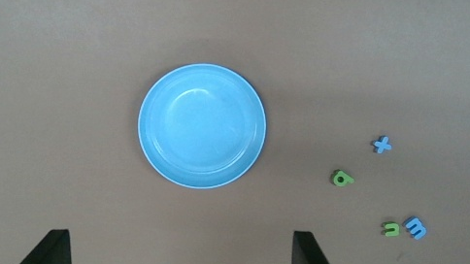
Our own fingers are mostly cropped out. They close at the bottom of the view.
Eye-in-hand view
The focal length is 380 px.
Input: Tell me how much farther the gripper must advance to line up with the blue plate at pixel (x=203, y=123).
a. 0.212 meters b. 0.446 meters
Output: b
